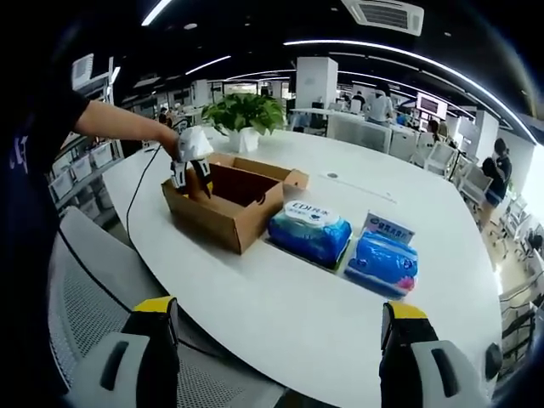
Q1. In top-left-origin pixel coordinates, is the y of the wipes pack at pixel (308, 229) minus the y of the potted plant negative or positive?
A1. Positive.

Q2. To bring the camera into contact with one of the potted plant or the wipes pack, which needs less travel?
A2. The wipes pack.

